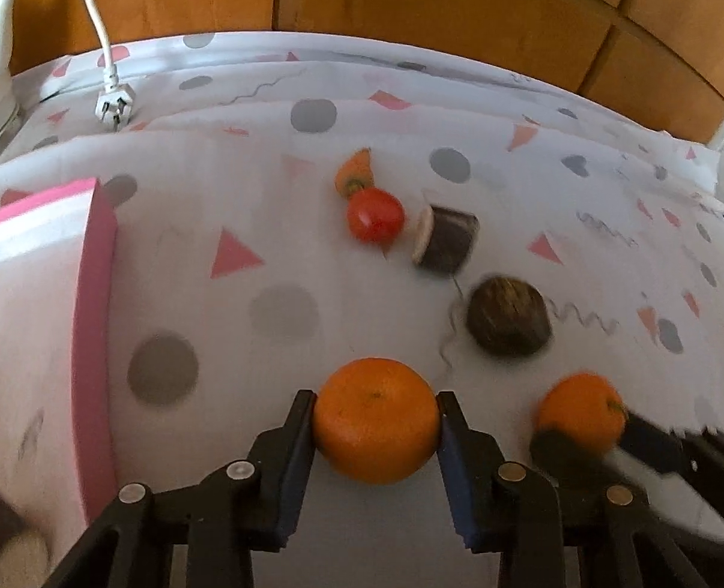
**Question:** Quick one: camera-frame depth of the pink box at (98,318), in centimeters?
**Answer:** 11.9 cm.

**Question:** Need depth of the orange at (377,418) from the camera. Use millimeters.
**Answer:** 97 mm.

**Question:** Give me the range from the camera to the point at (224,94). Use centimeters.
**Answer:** 24.9 cm.

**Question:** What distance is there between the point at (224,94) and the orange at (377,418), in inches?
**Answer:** 10.7 in.

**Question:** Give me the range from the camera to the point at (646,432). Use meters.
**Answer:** 0.114 m.

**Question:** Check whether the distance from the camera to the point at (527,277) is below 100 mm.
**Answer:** No.

